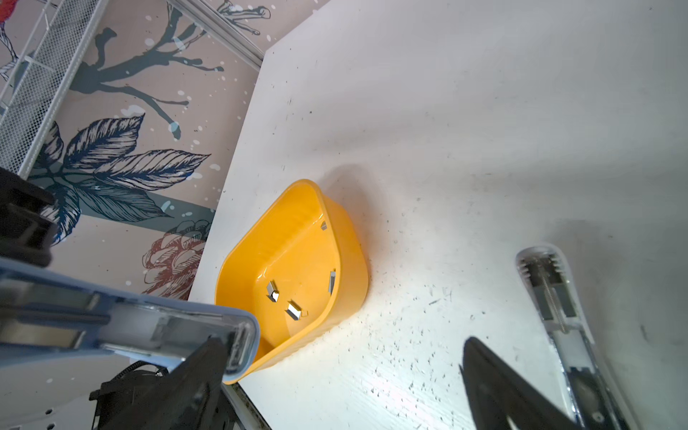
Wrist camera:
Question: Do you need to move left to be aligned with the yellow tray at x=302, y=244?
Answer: yep

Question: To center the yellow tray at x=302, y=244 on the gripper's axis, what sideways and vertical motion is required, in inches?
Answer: left 2.2, down 4.4

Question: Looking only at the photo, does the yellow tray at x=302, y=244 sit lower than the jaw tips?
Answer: nope

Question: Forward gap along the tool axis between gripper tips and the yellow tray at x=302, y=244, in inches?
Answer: 9.3

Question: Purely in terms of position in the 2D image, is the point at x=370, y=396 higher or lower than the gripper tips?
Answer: lower

